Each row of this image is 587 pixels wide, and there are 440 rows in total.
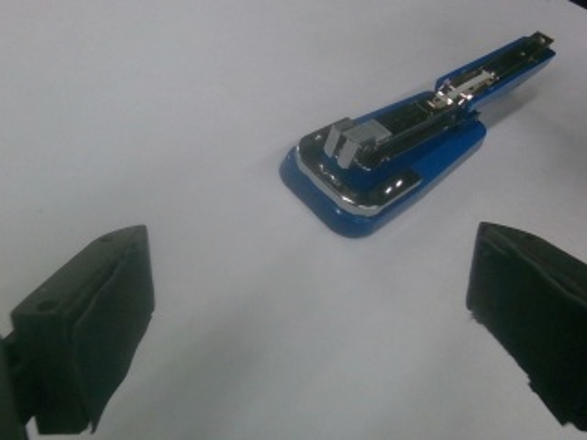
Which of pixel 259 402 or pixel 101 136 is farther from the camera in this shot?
pixel 101 136

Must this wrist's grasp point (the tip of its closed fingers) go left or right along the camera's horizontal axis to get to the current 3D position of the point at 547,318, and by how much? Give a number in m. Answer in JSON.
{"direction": "right", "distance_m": 0.042}

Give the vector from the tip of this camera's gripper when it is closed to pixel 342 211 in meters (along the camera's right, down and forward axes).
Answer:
(0.018, -0.011, 0.068)

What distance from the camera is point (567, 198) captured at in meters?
0.24

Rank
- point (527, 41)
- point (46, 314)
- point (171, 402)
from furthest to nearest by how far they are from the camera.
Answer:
point (527, 41) > point (171, 402) > point (46, 314)

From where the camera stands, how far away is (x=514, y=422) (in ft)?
0.49

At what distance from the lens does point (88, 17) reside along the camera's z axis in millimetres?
249

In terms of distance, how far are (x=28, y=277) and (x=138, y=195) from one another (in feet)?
0.18

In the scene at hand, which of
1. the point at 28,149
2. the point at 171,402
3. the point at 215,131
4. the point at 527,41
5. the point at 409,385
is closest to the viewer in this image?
the point at 171,402

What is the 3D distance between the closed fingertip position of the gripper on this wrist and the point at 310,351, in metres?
0.06

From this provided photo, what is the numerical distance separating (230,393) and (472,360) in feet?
0.32

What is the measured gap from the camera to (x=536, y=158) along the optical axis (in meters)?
0.26

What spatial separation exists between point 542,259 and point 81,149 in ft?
0.61

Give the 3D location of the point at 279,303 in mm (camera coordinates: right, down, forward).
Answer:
(-6, 33, 159)

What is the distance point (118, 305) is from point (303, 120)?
7.03 inches

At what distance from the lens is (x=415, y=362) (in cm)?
15.6

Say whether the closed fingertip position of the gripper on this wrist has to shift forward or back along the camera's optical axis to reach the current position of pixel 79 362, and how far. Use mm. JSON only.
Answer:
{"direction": "back", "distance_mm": 51}

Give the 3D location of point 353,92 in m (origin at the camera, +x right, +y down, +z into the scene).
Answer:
(0.038, -0.083, 0.262)

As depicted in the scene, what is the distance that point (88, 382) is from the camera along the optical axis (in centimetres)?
6.6

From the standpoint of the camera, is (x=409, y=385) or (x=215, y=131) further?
(x=215, y=131)

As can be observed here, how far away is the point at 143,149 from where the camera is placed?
192mm

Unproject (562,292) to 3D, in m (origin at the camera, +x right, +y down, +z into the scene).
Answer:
(0.046, 0.012, 0.071)

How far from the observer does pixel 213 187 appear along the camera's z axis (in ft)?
0.61

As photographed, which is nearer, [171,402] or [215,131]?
[171,402]

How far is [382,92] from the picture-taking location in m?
0.27

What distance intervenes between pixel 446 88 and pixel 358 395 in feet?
0.57

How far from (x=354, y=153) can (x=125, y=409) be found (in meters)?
0.13
